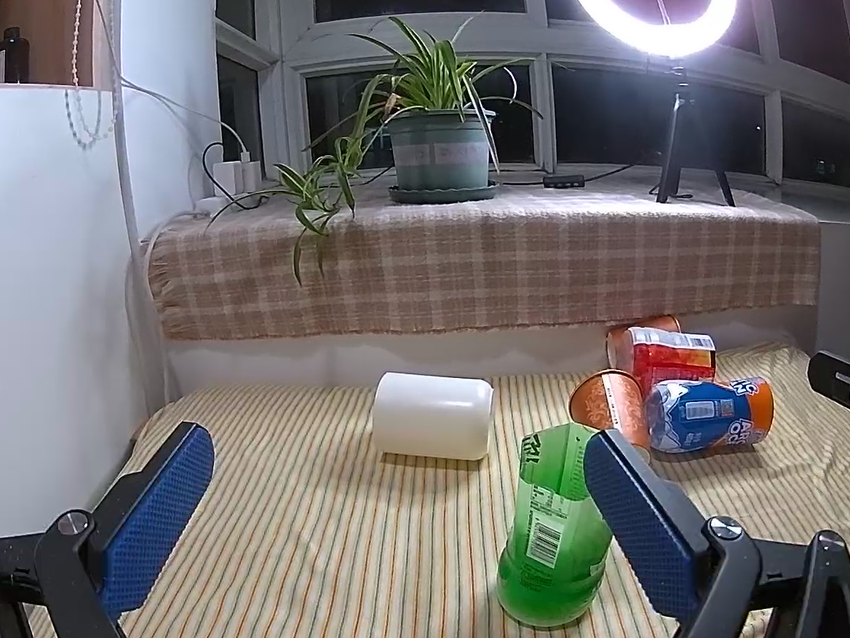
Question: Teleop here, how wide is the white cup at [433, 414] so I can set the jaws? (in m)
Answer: Maybe 0.070 m.

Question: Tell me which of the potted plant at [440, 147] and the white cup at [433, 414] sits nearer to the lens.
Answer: The white cup is nearer the lens.

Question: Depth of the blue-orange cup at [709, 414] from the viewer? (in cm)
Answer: The depth is 31.0 cm.

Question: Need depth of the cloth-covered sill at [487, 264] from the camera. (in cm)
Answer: It's 48.1 cm away.

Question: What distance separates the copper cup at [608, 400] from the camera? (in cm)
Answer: I'd estimate 34.0 cm.

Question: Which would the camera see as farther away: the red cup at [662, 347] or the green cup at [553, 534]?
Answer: I'd go with the red cup.

